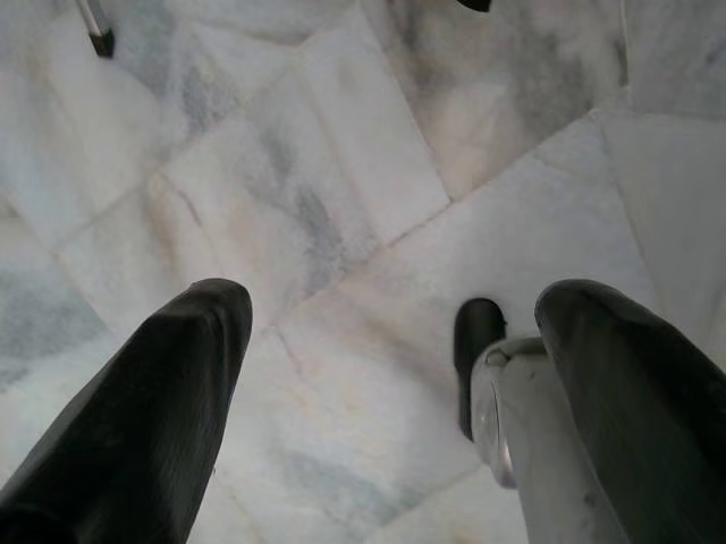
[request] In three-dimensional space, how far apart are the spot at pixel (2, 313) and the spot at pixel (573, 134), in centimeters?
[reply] The estimated distance from the spot at pixel (573, 134) to the spot at pixel (2, 313) is 85 centimeters.
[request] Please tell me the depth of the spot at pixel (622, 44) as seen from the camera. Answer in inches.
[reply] The z-distance from the camera to the spot at pixel (622, 44) is 24 inches.
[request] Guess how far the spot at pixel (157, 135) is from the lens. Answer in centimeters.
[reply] Relative to the camera, the spot at pixel (157, 135) sits at a depth of 66 centimeters.
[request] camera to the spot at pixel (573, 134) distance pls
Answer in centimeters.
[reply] Measured from the camera, the spot at pixel (573, 134) is 62 centimeters away.
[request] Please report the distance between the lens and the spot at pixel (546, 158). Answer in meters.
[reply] The distance between the lens and the spot at pixel (546, 158) is 0.62 meters.
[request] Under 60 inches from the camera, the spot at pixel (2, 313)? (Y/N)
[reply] Y
